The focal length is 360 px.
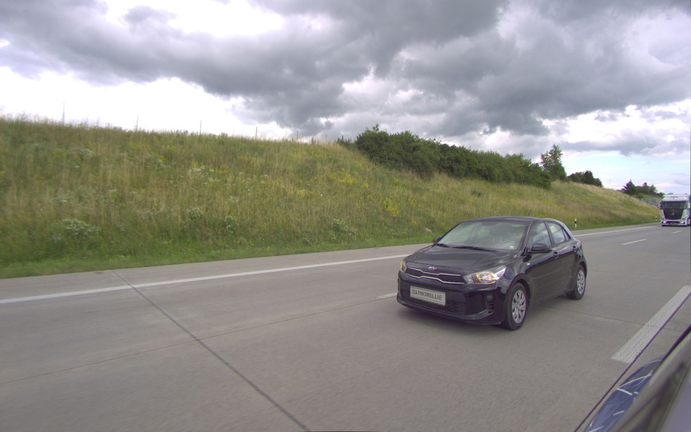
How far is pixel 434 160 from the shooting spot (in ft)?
139

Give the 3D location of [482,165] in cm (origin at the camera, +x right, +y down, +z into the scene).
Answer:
(2043, -647, 5171)

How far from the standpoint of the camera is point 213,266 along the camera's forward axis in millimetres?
9871

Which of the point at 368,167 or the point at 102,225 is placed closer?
the point at 102,225

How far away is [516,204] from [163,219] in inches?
1519

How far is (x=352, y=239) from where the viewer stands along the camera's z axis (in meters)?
15.9

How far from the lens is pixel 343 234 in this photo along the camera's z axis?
1969 cm

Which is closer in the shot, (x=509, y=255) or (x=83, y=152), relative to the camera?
(x=509, y=255)

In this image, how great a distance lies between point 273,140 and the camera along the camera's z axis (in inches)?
1261

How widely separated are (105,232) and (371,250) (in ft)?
32.5

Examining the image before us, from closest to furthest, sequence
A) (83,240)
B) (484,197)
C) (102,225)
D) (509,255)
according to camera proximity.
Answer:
(509,255)
(83,240)
(102,225)
(484,197)

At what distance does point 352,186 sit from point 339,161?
508 cm

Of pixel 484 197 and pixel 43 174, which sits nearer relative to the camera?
pixel 43 174

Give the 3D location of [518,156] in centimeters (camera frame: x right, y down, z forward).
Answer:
(3413, -1031, 6864)

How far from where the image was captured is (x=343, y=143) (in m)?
40.0

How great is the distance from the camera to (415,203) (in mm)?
28549

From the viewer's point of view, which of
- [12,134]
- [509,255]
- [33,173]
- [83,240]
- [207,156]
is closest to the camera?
[509,255]

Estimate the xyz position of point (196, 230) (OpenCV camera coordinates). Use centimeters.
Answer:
(-601, 75, 1490)

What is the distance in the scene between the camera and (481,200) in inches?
1505

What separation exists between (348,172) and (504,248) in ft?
83.6

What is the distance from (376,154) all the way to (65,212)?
98.1 feet

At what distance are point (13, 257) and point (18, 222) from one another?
1.84m

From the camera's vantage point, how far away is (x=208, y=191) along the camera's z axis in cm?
1902
